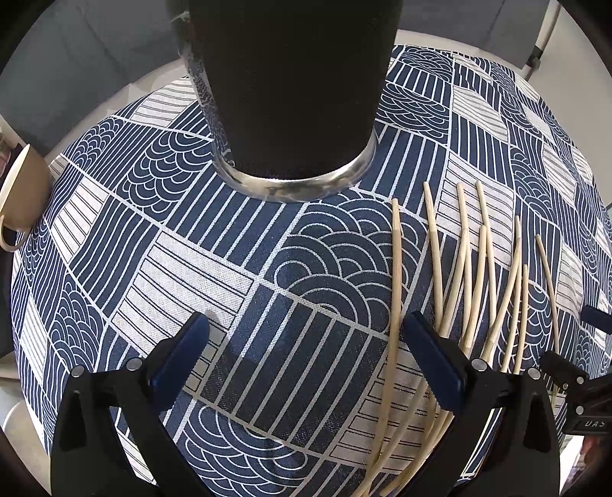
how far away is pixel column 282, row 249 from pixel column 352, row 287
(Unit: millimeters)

42 millimeters.

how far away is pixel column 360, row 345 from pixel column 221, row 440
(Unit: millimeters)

94 millimeters.

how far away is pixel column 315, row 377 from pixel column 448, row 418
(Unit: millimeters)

86 millimeters.

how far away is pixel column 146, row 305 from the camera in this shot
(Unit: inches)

4.5 inches.

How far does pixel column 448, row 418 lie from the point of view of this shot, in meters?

0.090 meters.

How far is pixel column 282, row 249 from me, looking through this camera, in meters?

0.126 meters.

